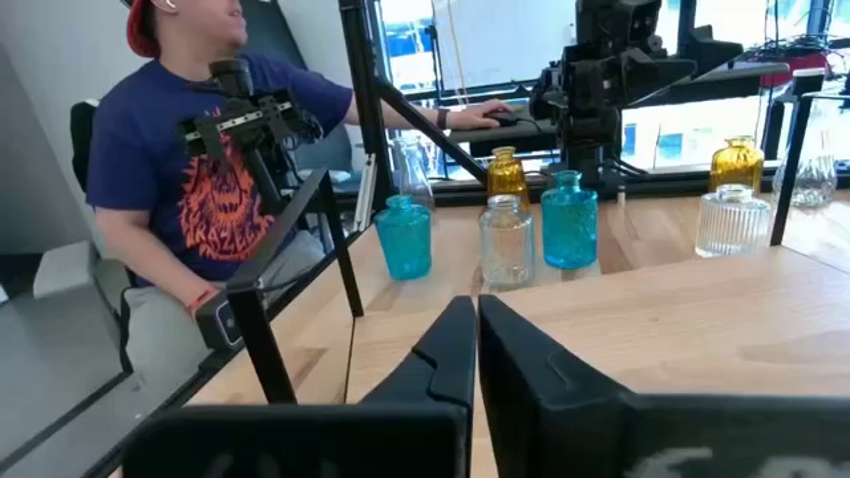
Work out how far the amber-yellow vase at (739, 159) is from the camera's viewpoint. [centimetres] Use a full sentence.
The amber-yellow vase at (739, 159) is at a depth of 58.7 cm.

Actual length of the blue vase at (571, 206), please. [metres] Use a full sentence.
At full length, the blue vase at (571, 206) measures close to 0.114 m.

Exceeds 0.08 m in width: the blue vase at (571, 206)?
No.

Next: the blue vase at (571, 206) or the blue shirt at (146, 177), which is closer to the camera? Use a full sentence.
Out of the blue vase at (571, 206) and the blue shirt at (146, 177), closest to the camera is the blue vase.

